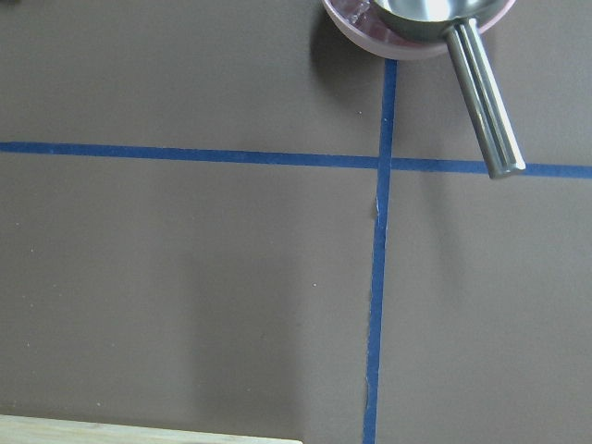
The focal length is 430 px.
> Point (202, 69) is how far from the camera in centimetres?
It's about 36.3 centimeters away.
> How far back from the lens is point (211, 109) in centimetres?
About 36.2 centimeters from the camera.
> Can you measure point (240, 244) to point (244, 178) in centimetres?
Straight line: 5.5 centimeters.
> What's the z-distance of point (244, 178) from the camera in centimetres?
Around 36.0 centimeters.
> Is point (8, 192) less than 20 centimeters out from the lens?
No
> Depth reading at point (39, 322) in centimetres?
The depth is 37.3 centimeters.
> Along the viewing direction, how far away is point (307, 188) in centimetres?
It's roughly 35.5 centimeters from the lens.
